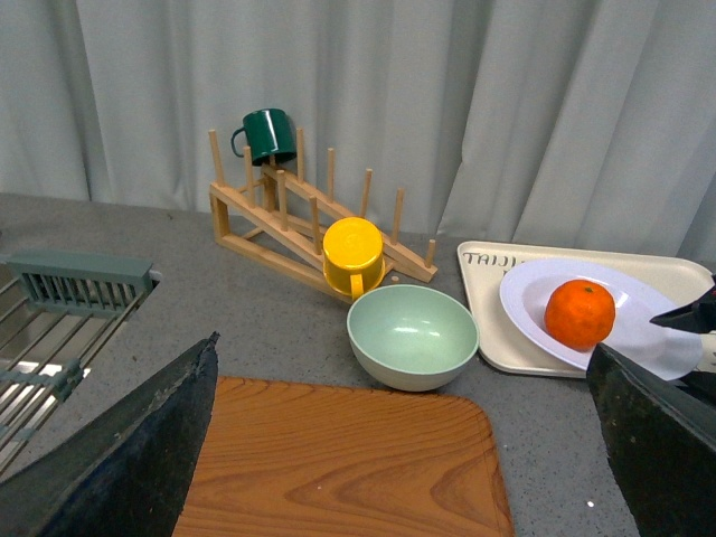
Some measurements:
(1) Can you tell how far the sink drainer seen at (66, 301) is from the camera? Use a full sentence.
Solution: The z-distance from the camera to the sink drainer seen at (66, 301) is 64.3 centimeters.
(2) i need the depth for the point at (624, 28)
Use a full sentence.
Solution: The point at (624, 28) sits 55.4 centimeters from the camera.
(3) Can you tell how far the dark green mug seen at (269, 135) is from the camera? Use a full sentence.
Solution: The dark green mug seen at (269, 135) lies at roughly 66.3 centimeters from the camera.
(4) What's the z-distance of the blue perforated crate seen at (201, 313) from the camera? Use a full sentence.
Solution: I don't see any blue perforated crate in this image.
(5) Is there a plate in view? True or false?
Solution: true
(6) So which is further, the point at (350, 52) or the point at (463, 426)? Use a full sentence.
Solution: Checking the point at (350, 52) against the point at (463, 426), the farther from the camera turns out to be the point at (350, 52).
